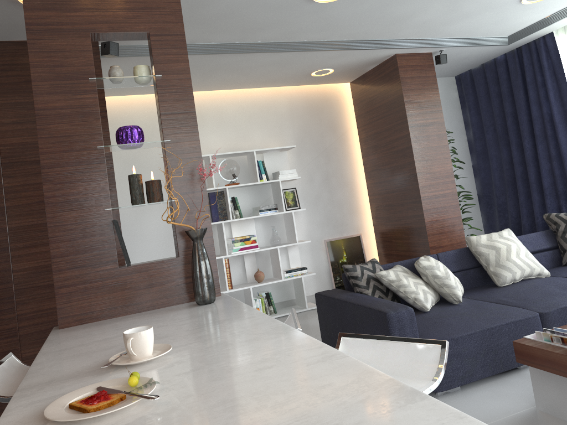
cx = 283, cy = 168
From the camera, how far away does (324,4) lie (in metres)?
3.54

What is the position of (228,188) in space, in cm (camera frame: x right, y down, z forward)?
(-61, 22, 543)

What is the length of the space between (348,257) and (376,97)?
6.29ft

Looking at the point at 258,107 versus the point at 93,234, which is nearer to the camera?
the point at 93,234

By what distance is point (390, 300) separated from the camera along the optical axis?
3.37 meters

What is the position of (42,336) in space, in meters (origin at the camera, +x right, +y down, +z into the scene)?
(-1.57, 1.10, 3.20)

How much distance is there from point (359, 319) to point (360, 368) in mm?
1946

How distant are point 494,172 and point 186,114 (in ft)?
15.9

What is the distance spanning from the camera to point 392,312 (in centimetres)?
265

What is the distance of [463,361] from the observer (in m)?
2.69

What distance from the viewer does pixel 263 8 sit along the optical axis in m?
3.45

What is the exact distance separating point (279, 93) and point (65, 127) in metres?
3.80

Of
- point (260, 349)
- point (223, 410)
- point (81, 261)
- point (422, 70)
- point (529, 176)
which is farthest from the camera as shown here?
point (529, 176)

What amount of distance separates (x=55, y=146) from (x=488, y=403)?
2.47 m

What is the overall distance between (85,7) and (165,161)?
0.83 m

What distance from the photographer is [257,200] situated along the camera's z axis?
5.59 metres

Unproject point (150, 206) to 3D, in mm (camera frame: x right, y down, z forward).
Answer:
(-1413, 402, 5191)

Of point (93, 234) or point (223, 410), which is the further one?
point (93, 234)

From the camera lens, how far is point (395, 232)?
5.48 m

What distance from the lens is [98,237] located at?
2.23m

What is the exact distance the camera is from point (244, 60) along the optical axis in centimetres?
456

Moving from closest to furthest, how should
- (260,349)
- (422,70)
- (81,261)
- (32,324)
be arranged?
(260,349), (81,261), (32,324), (422,70)

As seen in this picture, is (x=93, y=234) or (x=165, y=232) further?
(x=165, y=232)
